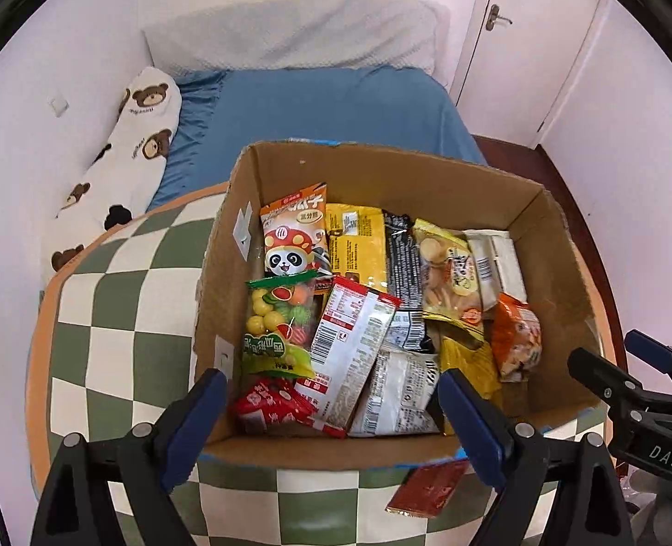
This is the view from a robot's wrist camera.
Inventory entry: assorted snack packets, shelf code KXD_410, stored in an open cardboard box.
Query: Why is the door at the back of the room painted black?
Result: The door isn't black; it is white.
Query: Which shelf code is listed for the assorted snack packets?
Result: KXD_410
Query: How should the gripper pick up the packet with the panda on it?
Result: Gently, by its edge, without crushing the contents.
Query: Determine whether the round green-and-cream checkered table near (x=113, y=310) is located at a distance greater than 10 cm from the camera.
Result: yes
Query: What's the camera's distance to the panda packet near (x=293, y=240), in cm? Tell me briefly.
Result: 25.8 cm or so.
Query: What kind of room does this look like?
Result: It looks like a bedroom, with a bed behind the table.
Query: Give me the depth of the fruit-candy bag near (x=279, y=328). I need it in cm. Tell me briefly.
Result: Depth: 21.9 cm.
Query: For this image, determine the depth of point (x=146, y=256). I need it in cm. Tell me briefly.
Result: Estimated at 28.1 cm.
